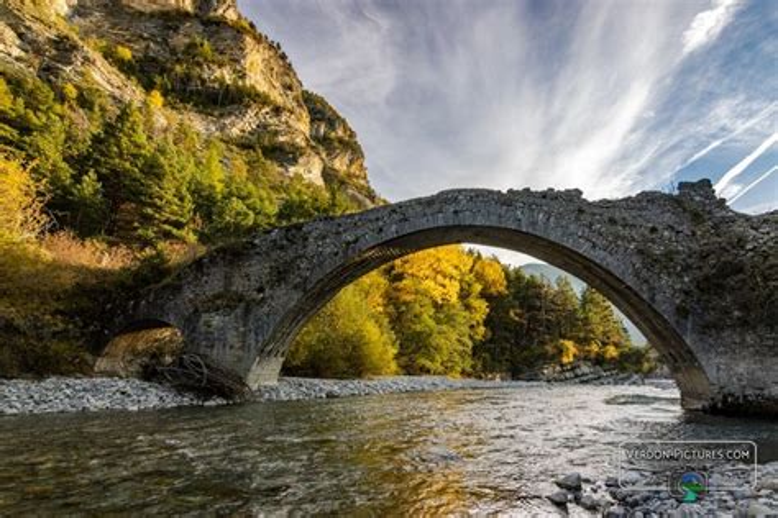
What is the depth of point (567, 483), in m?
4.762
